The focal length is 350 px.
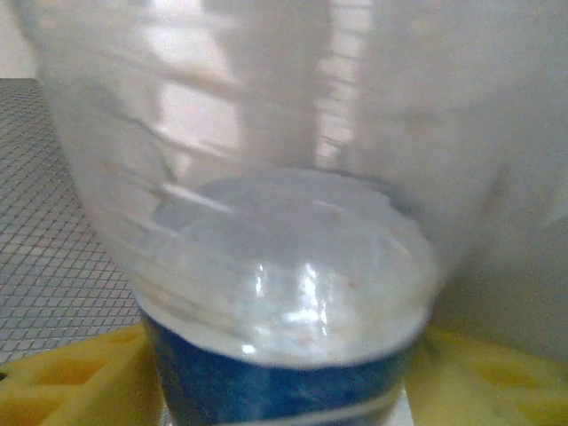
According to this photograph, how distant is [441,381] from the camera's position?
0.226ft

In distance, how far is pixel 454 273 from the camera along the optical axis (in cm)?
7.9

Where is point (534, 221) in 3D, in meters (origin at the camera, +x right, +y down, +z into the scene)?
(0.047, 0.002, 0.064)

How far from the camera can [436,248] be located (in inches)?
3.18

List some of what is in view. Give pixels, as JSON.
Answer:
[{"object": "blue-labelled bottle", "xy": [284, 266]}]

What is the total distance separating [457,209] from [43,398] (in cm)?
8.5

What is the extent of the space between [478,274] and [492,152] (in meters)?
0.029

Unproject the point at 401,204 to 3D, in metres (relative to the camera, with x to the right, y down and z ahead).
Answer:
(0.028, -0.002, 0.082)

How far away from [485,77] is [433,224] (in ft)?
0.105

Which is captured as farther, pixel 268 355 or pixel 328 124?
pixel 328 124

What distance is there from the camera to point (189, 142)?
0.130m

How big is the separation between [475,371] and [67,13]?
205 mm

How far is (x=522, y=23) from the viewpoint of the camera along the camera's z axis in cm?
5.4

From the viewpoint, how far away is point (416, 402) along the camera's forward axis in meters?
0.081

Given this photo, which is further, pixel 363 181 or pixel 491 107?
pixel 363 181

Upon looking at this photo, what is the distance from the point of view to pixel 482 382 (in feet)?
0.209

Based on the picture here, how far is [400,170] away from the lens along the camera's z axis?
0.258ft

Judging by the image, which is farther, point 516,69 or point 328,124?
point 328,124
